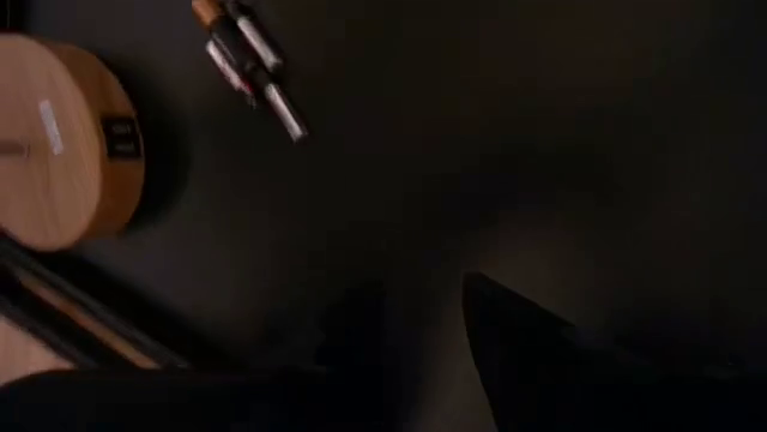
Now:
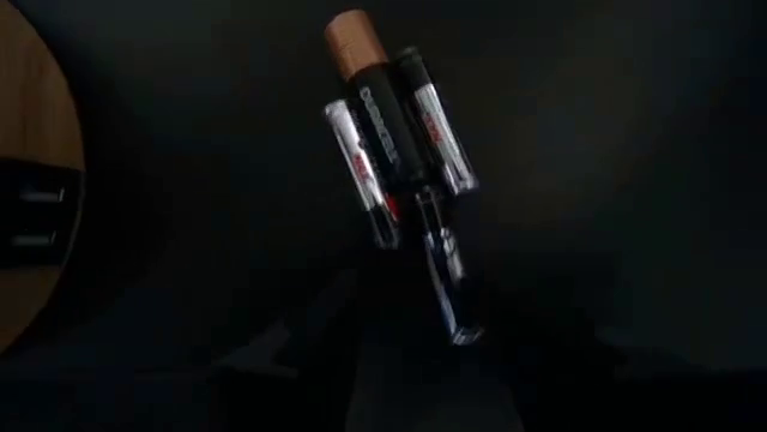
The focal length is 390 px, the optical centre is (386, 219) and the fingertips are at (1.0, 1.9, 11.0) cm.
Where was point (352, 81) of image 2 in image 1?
[210, 28]
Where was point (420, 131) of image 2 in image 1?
[244, 43]
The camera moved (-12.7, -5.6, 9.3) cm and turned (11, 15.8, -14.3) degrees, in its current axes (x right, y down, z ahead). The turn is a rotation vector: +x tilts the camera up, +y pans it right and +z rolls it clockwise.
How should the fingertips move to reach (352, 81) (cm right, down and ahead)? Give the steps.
In image 1: (210, 28)
Lens distortion: small
Corrected for the turn = (210, 28) rotated by (-11, -15.8, 14.3) degrees = (135, 39)
Shift in x = 135 - 352 = -217 px
Pixels from centre = 135 - 386 = -251 px
Depth = (focal length * move right - pixels from centre * move ahead) / shift = (390 * (-12.7) - (-251) * 9.3) / (-217) = (-4953 - (-2334.3)) / (-217) = -2618.7 / (-217) = 12.1 cm
Right of the camera = (x - centre x) * depth / focal length = (352 - 386) * 12.1 / 390 = -1.1 cm
Down from the camera = (y - centre y) * depth / focal length = (81 - 219) * 12.1 / 390 = -4.3 cm
Offset = (right, down, depth) - fingertips = (-1.1, -4.3, 12.1) - (1.0, 1.9, 11.0) = (-2.1, -6.2, 1.1) cm
Between the fingers? no
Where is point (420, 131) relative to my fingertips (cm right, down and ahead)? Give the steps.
In image 1: (244, 43)
Lens distortion: small
Corrected for the turn = (244, 43) rotated by (-11, -15.8, 14.3) degrees = (168, 66)
Shift in x = 168 - 420 = -252 px
Pixels from centre = 168 - 386 = -218 px
Depth = (focal length * move right - pixels from centre * move ahead) / shift = (390 * (-12.7) - (-218) * 9.3) / (-252) = (-4953 - (-2027.4)) / (-252) = -2925.6 / (-252) = 11.6 cm
Right of the camera = (x - centre x) * depth / focal length = (420 - 386) * 11.6 / 390 = 1.0 cm
Down from the camera = (y - centre y) * depth / focal length = (131 - 219) * 11.6 / 390 = -2.6 cm
Offset = (right, down, depth) - fingertips = (1.0, -2.6, 11.6) - (1.0, 1.9, 11.0) = (0.0, -4.5, 0.6) cm
Between the fingers? no
